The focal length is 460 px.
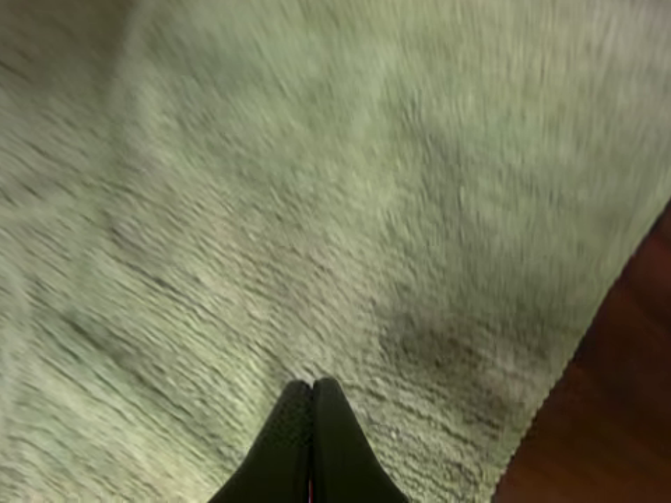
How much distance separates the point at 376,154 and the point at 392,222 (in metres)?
0.020

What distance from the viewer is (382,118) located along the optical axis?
130 mm

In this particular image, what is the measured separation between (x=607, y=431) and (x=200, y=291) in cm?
12.0

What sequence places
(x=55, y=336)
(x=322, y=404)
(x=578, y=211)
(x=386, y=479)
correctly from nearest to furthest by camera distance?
(x=386, y=479) → (x=322, y=404) → (x=578, y=211) → (x=55, y=336)

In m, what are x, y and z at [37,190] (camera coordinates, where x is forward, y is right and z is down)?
(0.168, -0.115, -0.024)

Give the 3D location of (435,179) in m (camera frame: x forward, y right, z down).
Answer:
(0.127, 0.027, -0.020)

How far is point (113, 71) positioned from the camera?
15.7 cm

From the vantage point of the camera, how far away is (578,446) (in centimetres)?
11.6

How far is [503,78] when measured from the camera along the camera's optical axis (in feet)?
0.399

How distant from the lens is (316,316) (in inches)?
5.36

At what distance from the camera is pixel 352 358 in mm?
133

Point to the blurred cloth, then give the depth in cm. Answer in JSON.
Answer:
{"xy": [284, 182], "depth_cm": 13.9}

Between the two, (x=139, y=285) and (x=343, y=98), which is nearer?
(x=343, y=98)

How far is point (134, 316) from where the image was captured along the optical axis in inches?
6.10

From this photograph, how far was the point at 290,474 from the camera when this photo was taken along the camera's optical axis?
0.063 meters

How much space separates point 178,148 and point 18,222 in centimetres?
7.8

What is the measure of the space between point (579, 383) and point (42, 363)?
7.04 inches

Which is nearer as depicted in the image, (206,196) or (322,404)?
(322,404)
